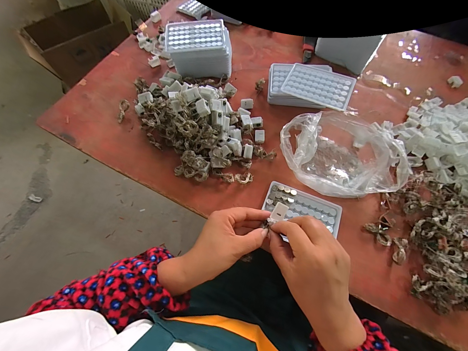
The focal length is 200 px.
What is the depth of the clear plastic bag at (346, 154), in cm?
37.8
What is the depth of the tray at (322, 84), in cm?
41.1
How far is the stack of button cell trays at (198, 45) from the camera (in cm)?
47.4
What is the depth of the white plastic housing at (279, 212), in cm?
29.6
